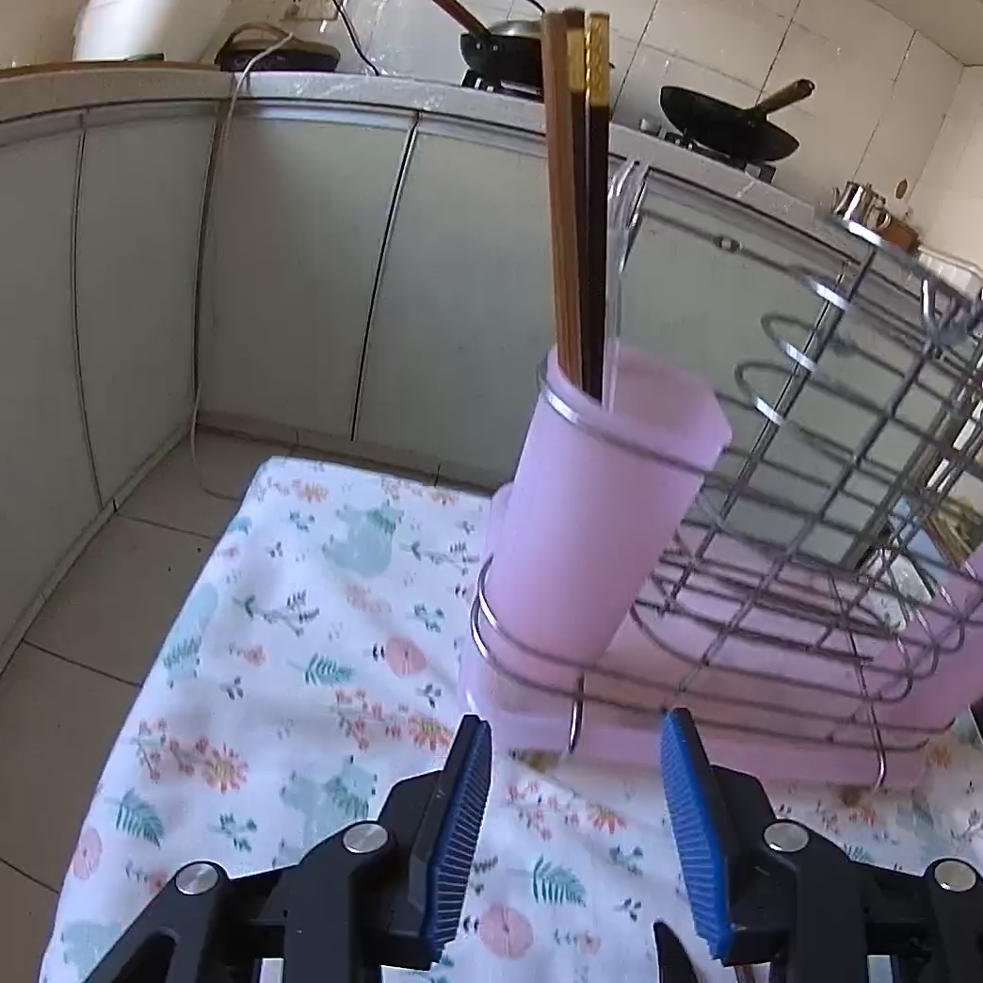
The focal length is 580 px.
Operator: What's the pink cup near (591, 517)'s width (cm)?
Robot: Looks like 5 centimetres.
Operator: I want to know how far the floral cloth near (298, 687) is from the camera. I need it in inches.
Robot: Approximately 9 inches.
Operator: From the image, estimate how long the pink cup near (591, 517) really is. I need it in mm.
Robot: It measures roughly 131 millimetres.
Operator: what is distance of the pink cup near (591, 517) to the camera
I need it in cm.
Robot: Roughly 18 centimetres.
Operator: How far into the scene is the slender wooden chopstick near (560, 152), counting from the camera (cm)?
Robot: Somewhere near 13 centimetres.
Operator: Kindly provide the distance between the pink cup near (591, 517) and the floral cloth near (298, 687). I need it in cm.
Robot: Looks like 16 centimetres.
